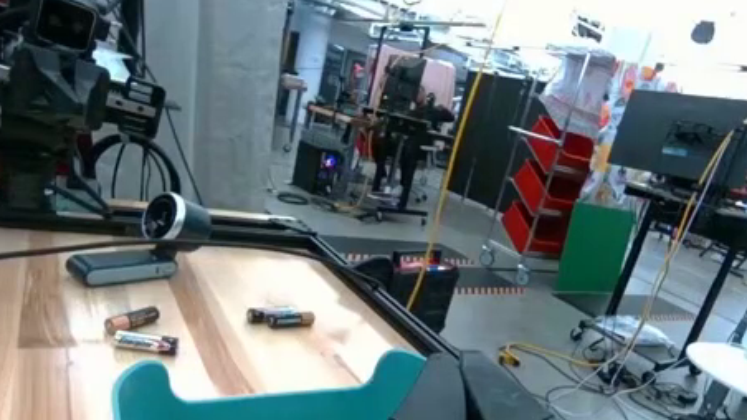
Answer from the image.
How far across, left or right, is the black-and-copper battery at (149, 343) from the jaws (mm)? Reply in plain English. Answer: That's 219 mm left.
How much does the wrist need to advance for the fingertips to be even with the black-and-copper battery at (149, 343) (mm)? Reply in plain English. Answer: Still 307 mm.
